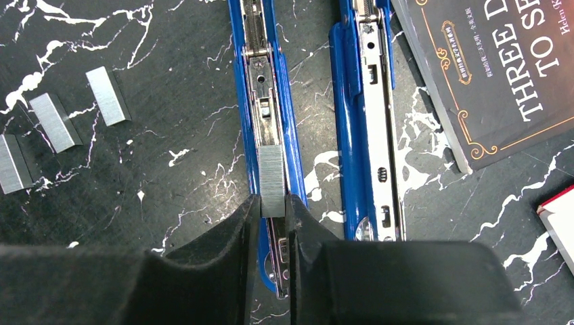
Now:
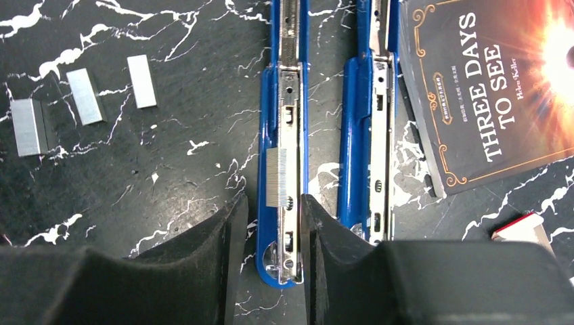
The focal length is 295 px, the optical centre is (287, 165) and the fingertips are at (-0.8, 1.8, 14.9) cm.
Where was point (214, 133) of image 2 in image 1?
[194, 139]
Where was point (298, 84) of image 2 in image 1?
[270, 70]
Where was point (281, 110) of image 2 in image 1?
[255, 104]
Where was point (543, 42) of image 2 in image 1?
out of view
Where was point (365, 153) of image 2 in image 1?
[363, 137]
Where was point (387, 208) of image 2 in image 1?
[396, 198]
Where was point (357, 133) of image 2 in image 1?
[353, 114]
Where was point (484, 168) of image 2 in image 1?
[520, 131]
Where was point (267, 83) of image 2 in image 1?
[239, 74]
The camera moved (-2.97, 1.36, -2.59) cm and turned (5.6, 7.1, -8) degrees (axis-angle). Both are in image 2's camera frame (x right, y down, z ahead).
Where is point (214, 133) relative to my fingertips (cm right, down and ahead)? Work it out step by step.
In image 1: (194, 139)
Lens distortion: small
Without the rotation = (194, 139) rotated by (-5.6, -7.1, 8) degrees = (156, 151)
Parallax in x = 156 − 214 = -58 px
Pixels from centre = 156 − 287 = -131 px
Depth = (focal length × move right − pixels from centre × move ahead) ÷ parallax = (295 × (-2.97) − (-131) × (-2.59)) ÷ (-58) = (-876.15 − 339.29) ÷ (-58) = -1215.44 ÷ (-58) = 21.0 cm
Right of the camera = (x − centre x) × depth ÷ focal length = (214 − 287) × 21.0 ÷ 295 = -5.2 cm
Down from the camera = (y − centre y) × depth ÷ focal length = (133 − 165) × 21.0 ÷ 295 = -2.3 cm
From the fingertips = (right, down, depth) − fingertips = (-5.2, -2.3, 21.0) − (-0.8, 1.8, 14.9) = (-4.4, -4.1, 6.1) cm
Would the fingertips close on that exact spot? no
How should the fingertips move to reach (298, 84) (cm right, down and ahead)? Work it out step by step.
In image 1: (270, 70)
Lens distortion: small
Without the rotation = (270, 70) rotated by (-5.6, -7.1, 8) degrees = (245, 96)
Parallax in x = 245 − 298 = -53 px
Pixels from centre = 245 − 287 = -42 px
Depth = (focal length × move right − pixels from centre × move ahead) ÷ parallax = (295 × (-2.97) − (-42) × (-2.59)) ÷ (-53) = (-876.15 − 108.78) ÷ (-53) = -984.93 ÷ (-53) = 18.6 cm
Right of the camera = (x − centre x) × depth ÷ focal length = (298 − 287) × 18.6 ÷ 295 = 0.7 cm
Down from the camera = (y − centre y) × depth ÷ focal length = (84 − 165) × 18.6 ÷ 295 = -5.1 cm
From the fingertips = (right, down, depth) − fingertips = (0.7, -5.1, 18.6) − (-0.8, 1.8, 14.9) = (1.5, -6.9, 3.7) cm
Would the fingertips close on that exact spot? no
